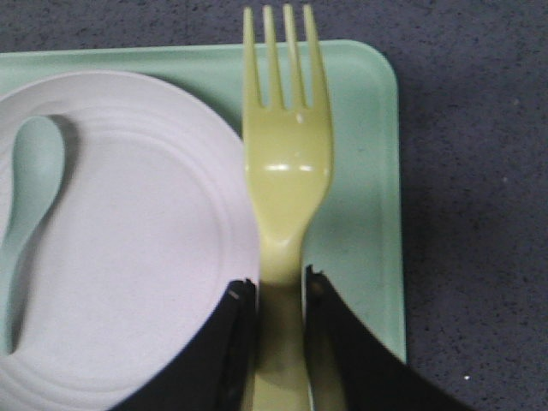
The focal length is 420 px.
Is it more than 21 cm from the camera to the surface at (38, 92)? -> Yes
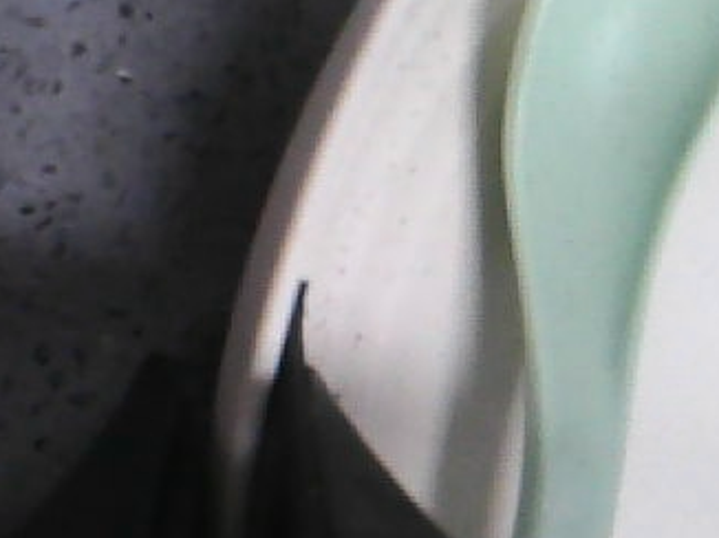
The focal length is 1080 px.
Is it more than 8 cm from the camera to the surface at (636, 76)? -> Yes
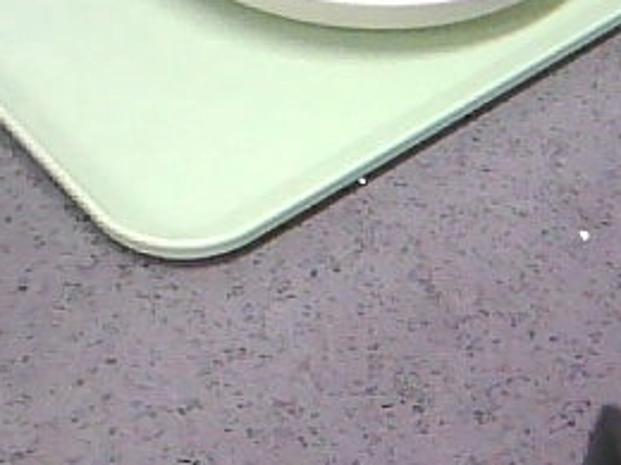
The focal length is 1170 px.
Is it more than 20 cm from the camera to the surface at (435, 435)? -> Yes
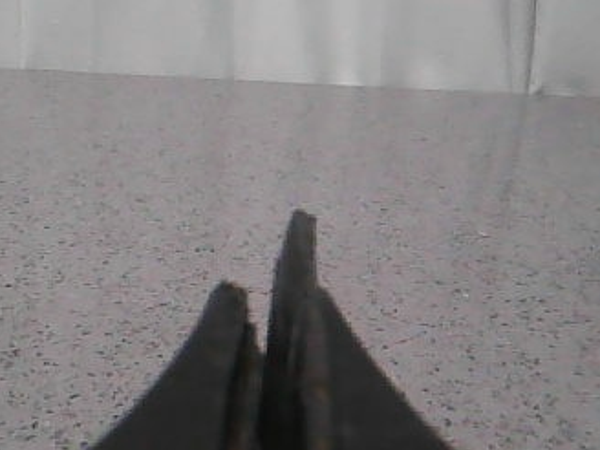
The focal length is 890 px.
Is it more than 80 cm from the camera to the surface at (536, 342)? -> No
